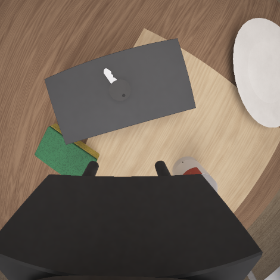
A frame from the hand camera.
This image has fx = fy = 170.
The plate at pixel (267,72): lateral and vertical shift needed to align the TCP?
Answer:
Right by 28.1 cm; up by 12.6 cm.
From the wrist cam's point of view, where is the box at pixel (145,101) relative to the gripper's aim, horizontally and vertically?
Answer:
Right by 2.3 cm; up by 5.2 cm.
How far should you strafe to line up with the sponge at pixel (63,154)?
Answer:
Left by 10.3 cm.
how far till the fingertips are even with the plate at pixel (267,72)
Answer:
Roughly 13.1 cm.
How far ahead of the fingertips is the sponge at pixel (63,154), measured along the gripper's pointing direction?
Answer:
Roughly 10.8 cm.
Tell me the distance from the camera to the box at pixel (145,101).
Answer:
Roughly 20.6 cm.
